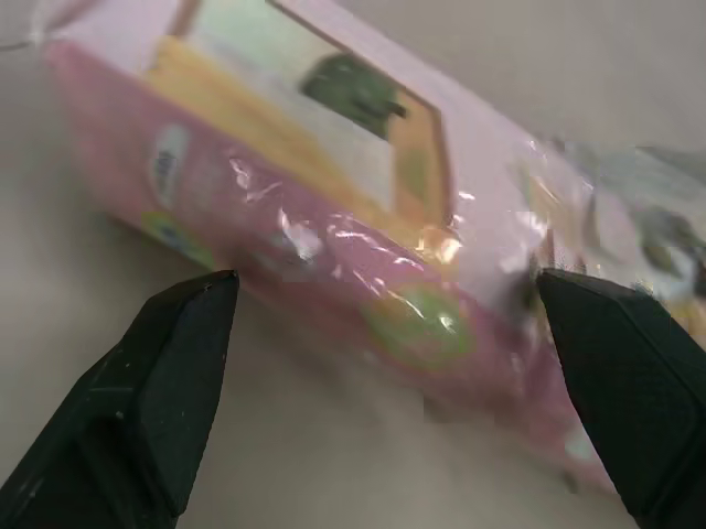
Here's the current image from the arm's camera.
How long would a straight line from point x=311, y=233 to the carton near x=330, y=198 be (mm)? No need to be exact. Answer in JSON.
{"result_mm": 8}
In the actual world, point x=230, y=95 is how far from point x=596, y=433 (mm)? No need to be exact. Answer in JSON.
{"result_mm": 92}
Is point x=276, y=101 farther from the camera than point x=417, y=78, or is it the other way around? Answer in JSON.
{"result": "point x=417, y=78"}
How far is point x=413, y=168 from where the picture was taken (mm)? No need to be exact. Answer in JSON.
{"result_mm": 99}
Say the depth of the carton near x=330, y=198. Answer in mm. No need to be exact. Answer in JSON.
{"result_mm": 85}
Give me the direct distance from point x=396, y=72 to point x=417, y=78. Answer in mm. No need to be exact. Answer in JSON.
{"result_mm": 7}
the depth at point x=396, y=72 (mm)? No need to be exact. Answer in JSON.
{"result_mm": 110}
How far does the camera sit from point x=596, y=433 (mm)? No need to be exact. Answer in JSON.
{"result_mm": 77}
